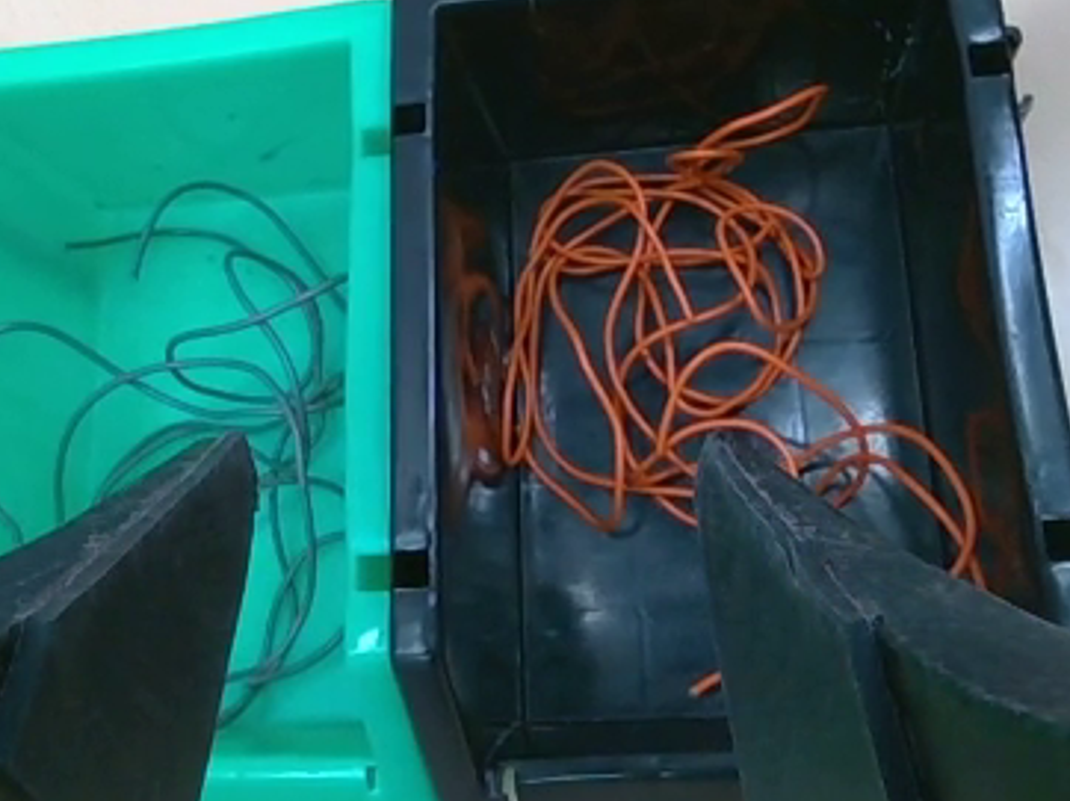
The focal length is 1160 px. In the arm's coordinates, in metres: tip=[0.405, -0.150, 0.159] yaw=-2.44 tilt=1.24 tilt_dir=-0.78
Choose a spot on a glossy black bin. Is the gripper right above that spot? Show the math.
Glossy black bin: at (551, 651)
Where the gripper would land: (638, 591)
Offset right in the picture ≈ -0.021 m
Offset up in the picture ≈ -0.014 m
Picture right, in the arm's axes = (cos(yaw), sin(yaw)) = (cos(-2.44), sin(-2.44)) = (-0.764, -0.645)
Picture up, in the arm's axes = (-sin(yaw), cos(yaw)) = (0.645, -0.764)
Move = offset right * picture right + offset up * picture up = -0.021 * (-0.764, -0.645) + (-0.014) * (0.645, -0.764) = (0.007, 0.024) m
Target = tip + move = (0.405, -0.150) + (0.007, 0.024) = (0.412, -0.126) m
Distance to move = sqrt(0.007^2 + 0.024^2) = 0.025 m
Lined up (within 0.02 m)? 0.025 >= 0.02, so no
